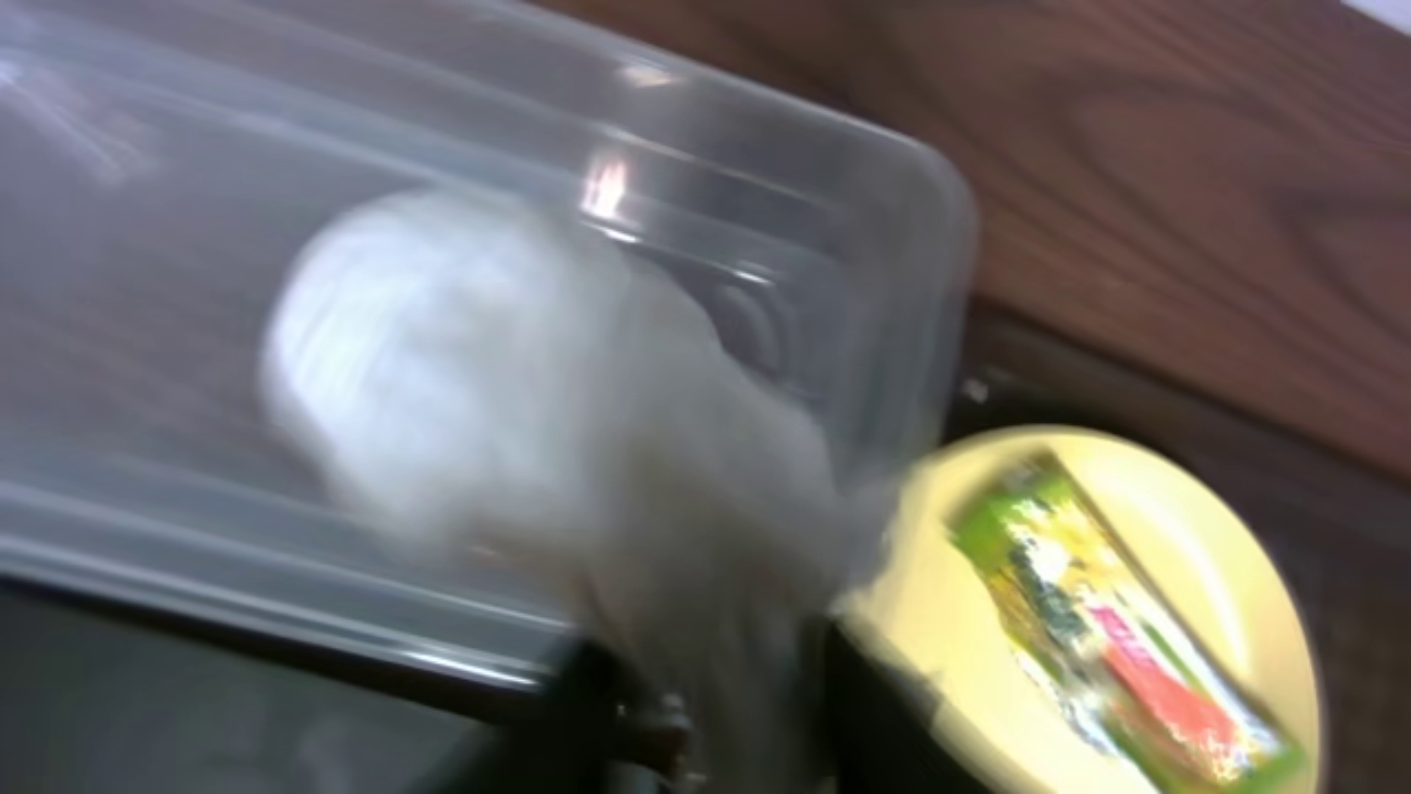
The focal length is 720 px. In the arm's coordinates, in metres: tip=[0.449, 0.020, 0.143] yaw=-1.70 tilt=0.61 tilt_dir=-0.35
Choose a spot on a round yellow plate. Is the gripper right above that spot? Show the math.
Round yellow plate: at (922, 616)
Going straight down, the gripper lands at: (639, 560)
Offset right in the image ≈ 0.097 m
Offset up in the image ≈ -0.019 m
Image right, in the arm's axes = (cos(yaw), sin(yaw)) = (cos(-1.70), sin(-1.70)) = (-0.129, -0.992)
Image up, in the arm's axes = (-sin(yaw), cos(yaw)) = (0.992, -0.129)
Move = offset right × image right + offset up × image up = 0.097 × (-0.129, -0.992) + (-0.019) × (0.992, -0.129) = (-0.031, -0.094) m
Goal = tip + move = (0.449, 0.020) + (-0.031, -0.094) = (0.418, -0.074) m
Distance to move = √((-0.031)² + (-0.094)²) = 0.099 m
Lined up (within 0.02 m)? 0.099 ≥ 0.02, so no
